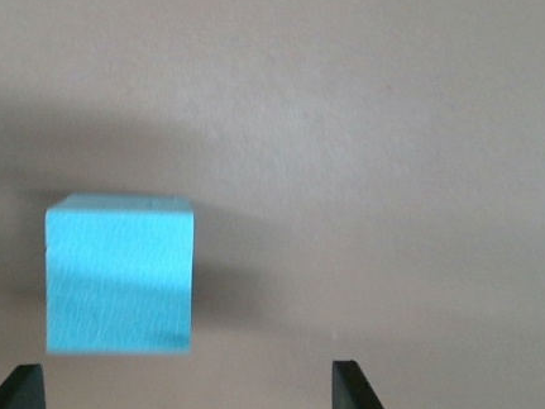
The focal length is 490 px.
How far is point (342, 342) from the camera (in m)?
0.275
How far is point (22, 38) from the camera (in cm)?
23.8
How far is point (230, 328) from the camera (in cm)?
26.7
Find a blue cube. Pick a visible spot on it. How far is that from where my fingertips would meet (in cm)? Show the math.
Where the fingertips would meet: at (189, 369), depth ≈ 16.4 cm
Blue cube: at (119, 248), depth ≈ 19.7 cm
Ahead = object depth − fingertip depth = 19.7 − 16.4 = 3.3 cm
Right of the fingertips ≈ -3.0 cm
Down from the fingertips ≈ -3.6 cm
Total distance = √(ahead² + right² + down²) = √(3.3² + (-3.0)² + (-3.6)²) = 5.7 cm
